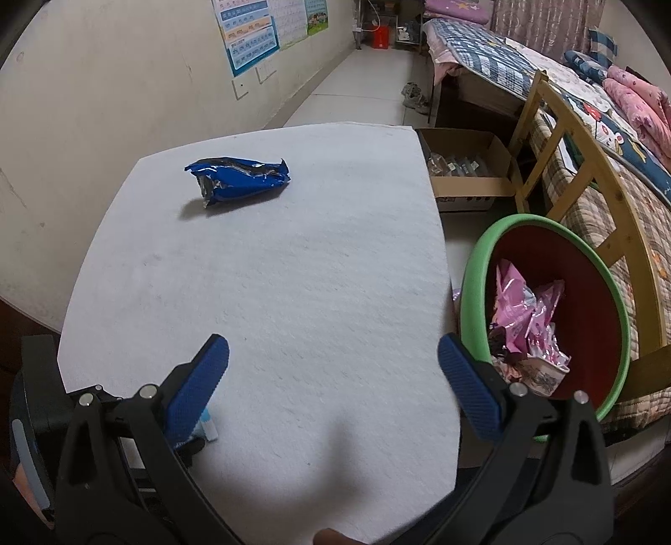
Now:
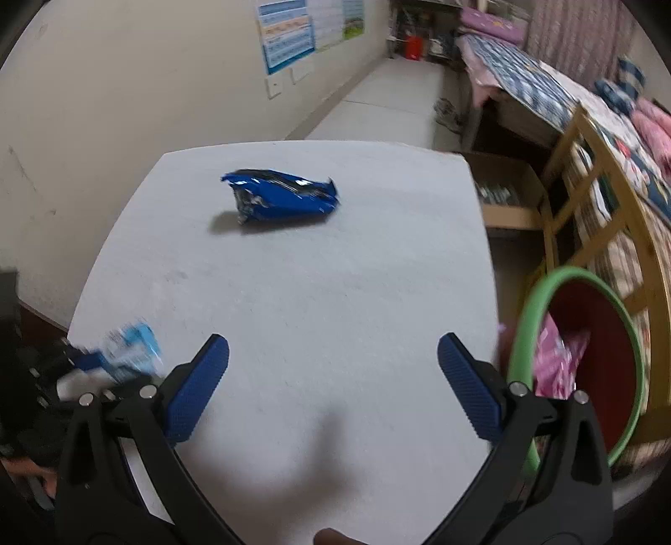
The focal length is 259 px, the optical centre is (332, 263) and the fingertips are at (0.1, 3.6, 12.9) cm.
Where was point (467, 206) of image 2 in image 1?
[413, 169]
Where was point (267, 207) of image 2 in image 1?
[224, 188]
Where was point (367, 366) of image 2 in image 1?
[316, 316]
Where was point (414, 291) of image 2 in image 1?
[359, 247]
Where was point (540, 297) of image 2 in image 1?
[487, 239]
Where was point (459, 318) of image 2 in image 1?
[405, 267]
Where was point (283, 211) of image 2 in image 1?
[239, 190]
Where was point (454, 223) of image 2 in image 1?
[399, 185]
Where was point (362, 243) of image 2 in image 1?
[310, 210]
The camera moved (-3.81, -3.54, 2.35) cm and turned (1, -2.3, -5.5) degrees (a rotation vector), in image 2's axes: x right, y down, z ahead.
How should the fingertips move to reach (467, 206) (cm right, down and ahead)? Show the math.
In image 1: (413, 169)
Lens distortion: too large to triangulate
Depth by eye ≈ 27.7 cm
Right of the camera ≈ 16.3 cm
Down from the camera ≈ -7.0 cm
Offset = (right, down, depth) - fingertips = (16.3, -7.0, 27.7) - (0.1, 3.6, 12.9) = (16.2, -10.6, 14.8) cm
Between the fingers? no
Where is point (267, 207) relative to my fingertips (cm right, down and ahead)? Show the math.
In image 1: (224, 188)
Lens distortion: too large to triangulate
Depth by eye ≈ 25.4 cm
Right of the camera ≈ -6.6 cm
Down from the camera ≈ -5.7 cm
Offset = (right, down, depth) - fingertips = (-6.6, -5.7, 25.4) - (0.1, 3.6, 12.9) = (-6.7, -9.3, 12.5) cm
Between the fingers? no
